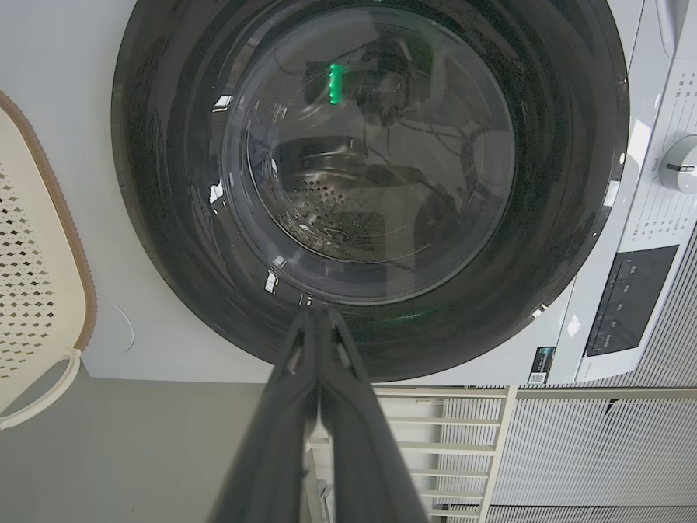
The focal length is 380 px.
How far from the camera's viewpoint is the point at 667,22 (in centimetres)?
30.0

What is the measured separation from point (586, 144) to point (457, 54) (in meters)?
0.132

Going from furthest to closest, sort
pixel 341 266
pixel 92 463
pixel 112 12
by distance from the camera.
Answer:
pixel 92 463 → pixel 341 266 → pixel 112 12

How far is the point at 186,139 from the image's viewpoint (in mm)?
337

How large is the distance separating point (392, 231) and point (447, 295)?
8.9cm

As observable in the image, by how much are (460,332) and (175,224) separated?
1.027 feet

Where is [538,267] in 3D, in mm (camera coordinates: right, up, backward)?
(181, -6, -368)

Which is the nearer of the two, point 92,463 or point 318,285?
point 318,285

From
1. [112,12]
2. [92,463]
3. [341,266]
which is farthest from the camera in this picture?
[92,463]

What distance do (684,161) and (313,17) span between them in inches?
13.69

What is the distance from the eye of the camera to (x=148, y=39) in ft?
0.950

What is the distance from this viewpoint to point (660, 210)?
0.366 metres

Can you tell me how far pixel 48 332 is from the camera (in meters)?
0.382

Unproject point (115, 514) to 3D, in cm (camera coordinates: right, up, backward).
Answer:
(-39.9, -43.6, -61.5)

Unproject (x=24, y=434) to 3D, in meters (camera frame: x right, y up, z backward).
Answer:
(-0.410, -0.220, -0.444)

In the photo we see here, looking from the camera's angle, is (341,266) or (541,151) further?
(341,266)

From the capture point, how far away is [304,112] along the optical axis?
37.2 cm

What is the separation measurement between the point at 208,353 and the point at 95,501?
1.133ft

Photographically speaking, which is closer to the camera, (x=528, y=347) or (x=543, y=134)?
(x=543, y=134)

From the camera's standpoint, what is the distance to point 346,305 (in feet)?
1.379

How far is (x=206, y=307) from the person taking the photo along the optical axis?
0.405 m

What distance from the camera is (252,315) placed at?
1.356 feet

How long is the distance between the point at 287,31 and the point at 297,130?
0.090 metres
